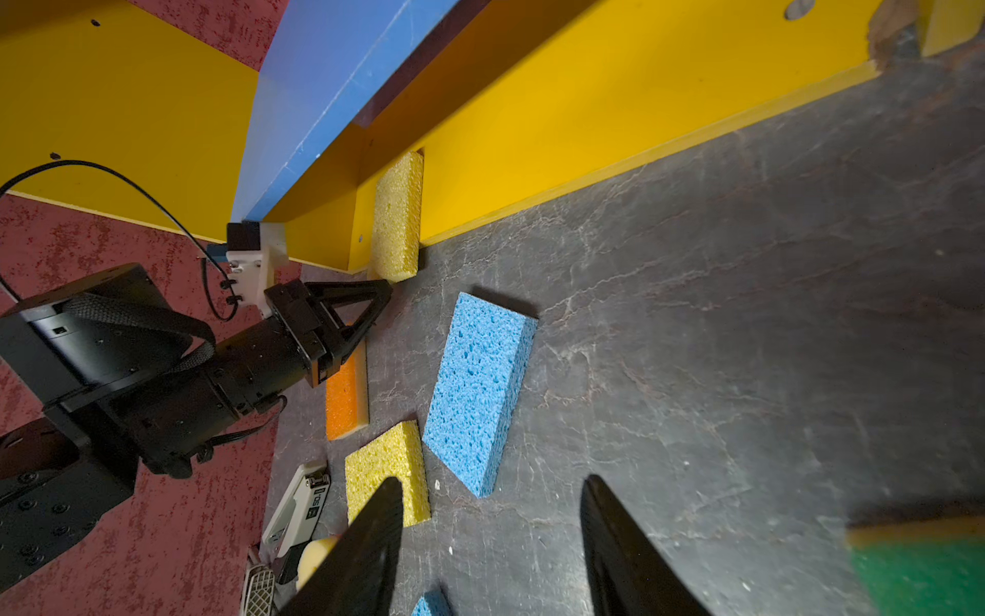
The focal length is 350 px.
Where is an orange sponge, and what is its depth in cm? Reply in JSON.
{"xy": [347, 405], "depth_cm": 38.3}
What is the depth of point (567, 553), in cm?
19.7
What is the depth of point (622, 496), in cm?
18.1
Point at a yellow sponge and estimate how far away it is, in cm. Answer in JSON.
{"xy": [401, 183], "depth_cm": 35.5}
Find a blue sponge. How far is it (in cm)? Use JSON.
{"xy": [490, 337], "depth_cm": 24.9}
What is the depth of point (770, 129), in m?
0.159
